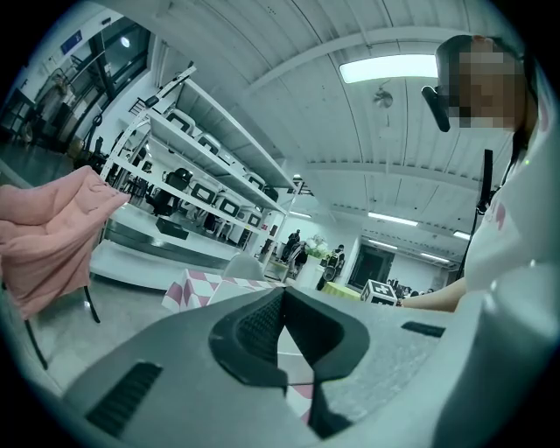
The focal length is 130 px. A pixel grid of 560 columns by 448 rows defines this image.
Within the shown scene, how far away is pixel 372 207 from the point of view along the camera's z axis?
11.411ft

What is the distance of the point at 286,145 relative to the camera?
250.8 cm

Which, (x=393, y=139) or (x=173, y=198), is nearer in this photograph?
(x=393, y=139)

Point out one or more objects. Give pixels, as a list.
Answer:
- pink cloth (45, 235)

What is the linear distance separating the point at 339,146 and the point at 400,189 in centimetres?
162.4

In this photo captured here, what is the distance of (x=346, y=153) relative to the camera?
2.202 meters

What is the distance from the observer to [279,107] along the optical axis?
1820 mm

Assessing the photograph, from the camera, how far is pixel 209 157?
103.6cm

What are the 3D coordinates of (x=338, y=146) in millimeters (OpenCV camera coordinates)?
(1041, -1395, 2149)

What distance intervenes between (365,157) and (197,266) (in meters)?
3.413

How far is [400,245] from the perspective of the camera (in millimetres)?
4046

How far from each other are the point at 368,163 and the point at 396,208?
1.792 metres

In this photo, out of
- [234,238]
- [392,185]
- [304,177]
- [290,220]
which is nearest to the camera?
[392,185]

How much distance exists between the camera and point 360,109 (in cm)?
129.8

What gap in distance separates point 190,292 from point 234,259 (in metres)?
0.636

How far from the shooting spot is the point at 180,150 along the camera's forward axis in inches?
44.86

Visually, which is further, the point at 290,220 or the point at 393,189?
the point at 290,220

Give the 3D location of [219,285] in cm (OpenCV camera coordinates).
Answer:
(-14.4, 14.7, 26.9)
